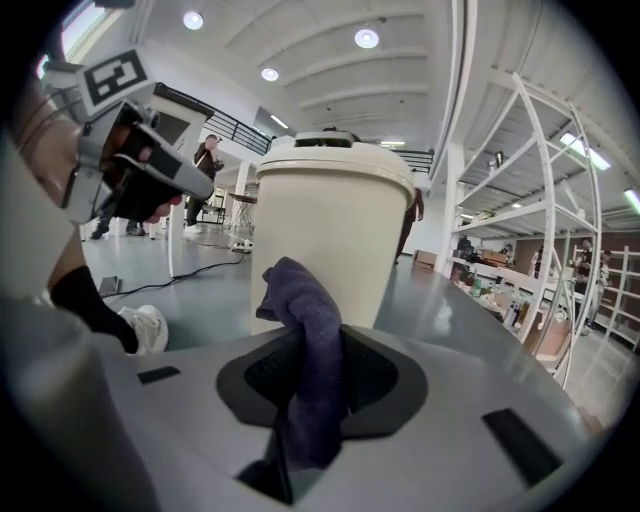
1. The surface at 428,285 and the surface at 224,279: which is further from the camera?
the surface at 428,285
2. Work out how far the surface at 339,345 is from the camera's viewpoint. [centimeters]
about 9.1 cm
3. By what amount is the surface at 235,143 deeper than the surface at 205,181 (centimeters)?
about 394.3 cm
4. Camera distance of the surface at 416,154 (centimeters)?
about 439.2 cm
